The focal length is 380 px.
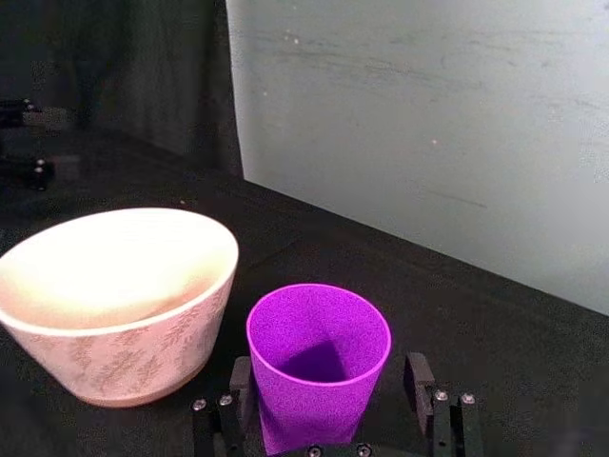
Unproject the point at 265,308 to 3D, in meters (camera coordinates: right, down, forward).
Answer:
(-0.018, 0.038, 0.180)

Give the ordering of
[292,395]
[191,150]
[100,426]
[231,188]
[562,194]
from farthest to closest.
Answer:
[191,150] → [562,194] → [231,188] → [100,426] → [292,395]

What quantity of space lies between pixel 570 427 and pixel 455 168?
49.0cm

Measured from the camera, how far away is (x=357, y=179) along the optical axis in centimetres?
79.7

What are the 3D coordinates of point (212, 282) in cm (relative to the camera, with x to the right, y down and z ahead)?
(-6.5, 3.8, 26.6)

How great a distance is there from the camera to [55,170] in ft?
0.993

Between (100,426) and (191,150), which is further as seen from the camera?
(191,150)

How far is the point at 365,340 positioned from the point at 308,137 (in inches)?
27.78

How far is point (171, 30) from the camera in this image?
804 millimetres

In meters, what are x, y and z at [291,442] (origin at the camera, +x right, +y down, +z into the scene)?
(-0.005, 0.094, 0.164)

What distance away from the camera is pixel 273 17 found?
31.07 inches

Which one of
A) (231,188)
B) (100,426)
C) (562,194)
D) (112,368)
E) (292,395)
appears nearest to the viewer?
(292,395)

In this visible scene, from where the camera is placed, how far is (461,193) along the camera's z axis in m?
0.669

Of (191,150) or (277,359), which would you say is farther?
(191,150)

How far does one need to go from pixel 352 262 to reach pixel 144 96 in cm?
70.8

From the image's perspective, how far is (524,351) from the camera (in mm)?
287

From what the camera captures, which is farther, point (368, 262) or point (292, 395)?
point (368, 262)

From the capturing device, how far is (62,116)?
35.4 centimetres

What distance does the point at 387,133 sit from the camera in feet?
2.349

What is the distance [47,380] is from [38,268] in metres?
0.073

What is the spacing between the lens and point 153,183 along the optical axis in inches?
21.02

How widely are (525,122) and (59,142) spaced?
2.665 ft

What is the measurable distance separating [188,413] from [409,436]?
0.137 meters
